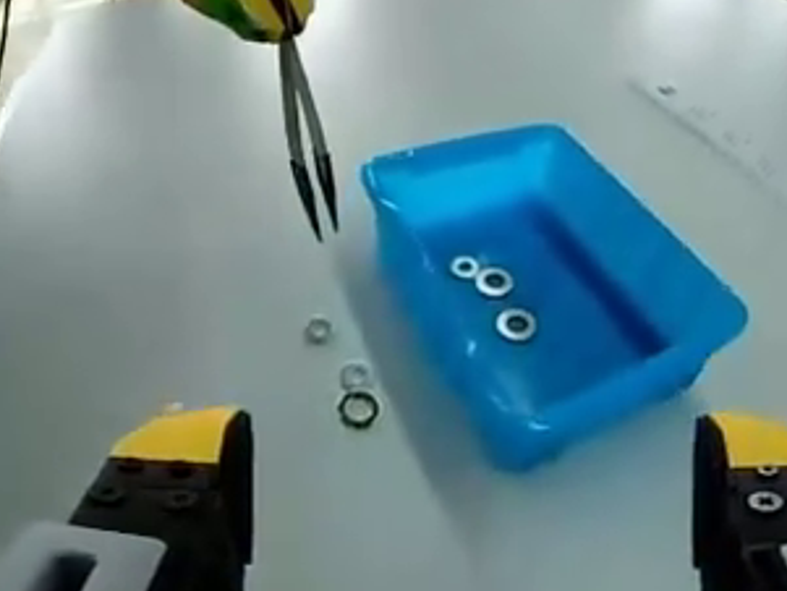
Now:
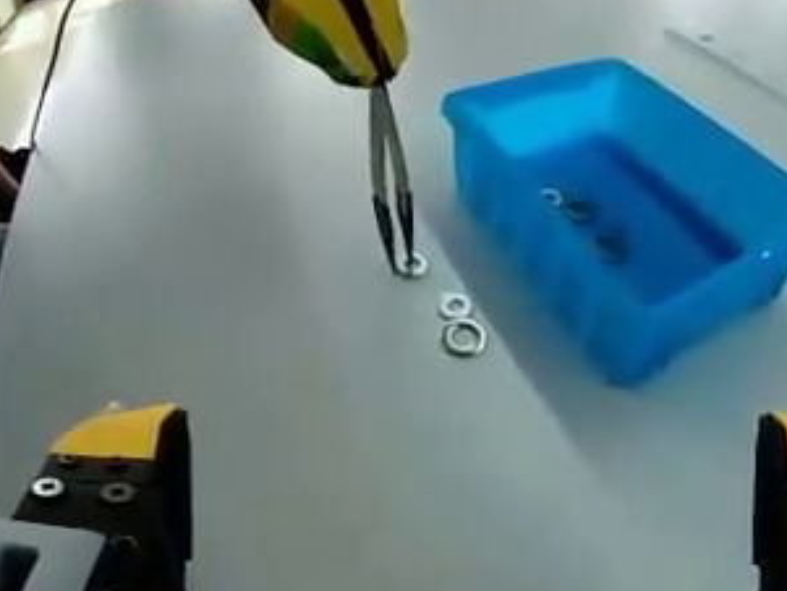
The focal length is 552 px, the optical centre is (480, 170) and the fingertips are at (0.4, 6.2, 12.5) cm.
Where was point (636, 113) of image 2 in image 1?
[569, 183]
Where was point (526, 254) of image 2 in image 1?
[431, 331]
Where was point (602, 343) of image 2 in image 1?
[490, 434]
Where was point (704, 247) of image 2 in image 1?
[622, 332]
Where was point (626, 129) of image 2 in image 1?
[559, 196]
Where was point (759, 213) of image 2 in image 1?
[679, 306]
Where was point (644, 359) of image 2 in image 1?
[533, 454]
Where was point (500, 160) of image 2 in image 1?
[418, 232]
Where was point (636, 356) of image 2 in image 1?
[519, 454]
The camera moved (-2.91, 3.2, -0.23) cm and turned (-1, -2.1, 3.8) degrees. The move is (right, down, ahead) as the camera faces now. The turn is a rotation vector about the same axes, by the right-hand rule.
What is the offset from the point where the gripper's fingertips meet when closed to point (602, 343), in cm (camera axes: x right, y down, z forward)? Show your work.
In image 1: (490, 434)
Lens distortion: too large to triangulate
Depth ≈ 20.2 cm
Right of the camera ≈ 4.7 cm
Down from the camera ≈ 6.7 cm
Offset = (right, down, depth) − fingertips = (4.7, 6.7, 20.2) − (0.4, 6.2, 12.5) = (4.3, 0.5, 7.7) cm
Between the fingers? no
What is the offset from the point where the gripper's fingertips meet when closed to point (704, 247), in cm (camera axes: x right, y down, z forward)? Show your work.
In image 1: (622, 332)
Lens distortion: small
With the camera's turn undone = (622, 332) rotated by (1, 2.1, -3.8) degrees = (653, 313)
Shift in y = 313 − 247 = 66 px
Pixels from centre = 313 − 170 = 143 px
Depth = (focal length × move down − pixels from centre × move ahead) / shift = (552 × 3.2 − 143 × (-0.23)) / 66 = (1766.4 − (-32.89)) / 66 = 1799.29 / 66 = 27.3 cm
Right of the camera ≈ 11.9 cm
Down from the camera ≈ 4.0 cm
Offset = (right, down, depth) − fingertips = (11.9, 4.0, 27.3) − (0.4, 6.2, 12.5) = (11.5, -2.2, 14.8) cm
Between the fingers? no
